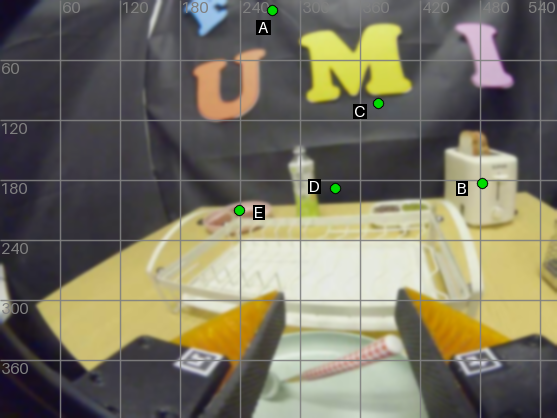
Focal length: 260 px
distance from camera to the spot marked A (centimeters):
70.0
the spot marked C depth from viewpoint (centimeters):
70.4
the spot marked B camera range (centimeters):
39.4
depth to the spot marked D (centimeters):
84.0
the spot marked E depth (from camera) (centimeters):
81.2
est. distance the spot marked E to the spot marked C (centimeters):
58.8
